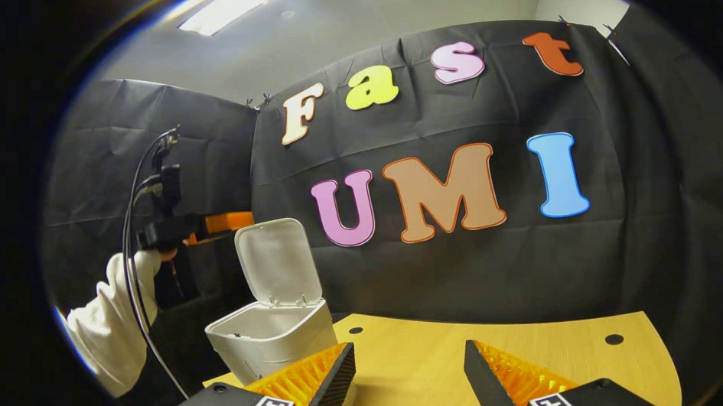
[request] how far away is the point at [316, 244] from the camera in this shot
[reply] 1.059 m
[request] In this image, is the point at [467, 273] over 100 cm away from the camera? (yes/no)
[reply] no
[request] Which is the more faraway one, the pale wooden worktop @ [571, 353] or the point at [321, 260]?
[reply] the point at [321, 260]
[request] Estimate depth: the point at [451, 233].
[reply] 0.740 m
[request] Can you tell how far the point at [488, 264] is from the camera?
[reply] 0.668 m
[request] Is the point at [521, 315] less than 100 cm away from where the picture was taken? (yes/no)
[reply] yes
